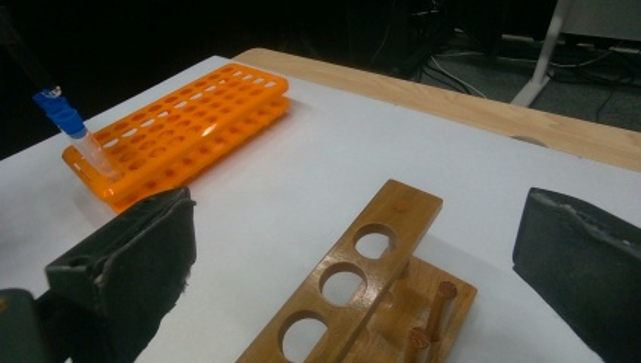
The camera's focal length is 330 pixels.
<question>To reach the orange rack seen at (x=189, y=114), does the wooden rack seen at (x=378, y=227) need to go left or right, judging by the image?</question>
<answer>Left.</answer>
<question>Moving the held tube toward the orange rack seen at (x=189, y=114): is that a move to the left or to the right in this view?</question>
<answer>Right.</answer>
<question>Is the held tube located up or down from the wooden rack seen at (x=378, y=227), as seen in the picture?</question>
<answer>Up.</answer>
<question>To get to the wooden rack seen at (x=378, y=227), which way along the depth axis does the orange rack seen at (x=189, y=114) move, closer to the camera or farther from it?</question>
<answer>Closer.</answer>
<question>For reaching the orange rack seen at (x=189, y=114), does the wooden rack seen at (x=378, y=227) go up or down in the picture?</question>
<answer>Up.</answer>
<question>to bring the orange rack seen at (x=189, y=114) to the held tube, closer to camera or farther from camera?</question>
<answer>Closer.</answer>
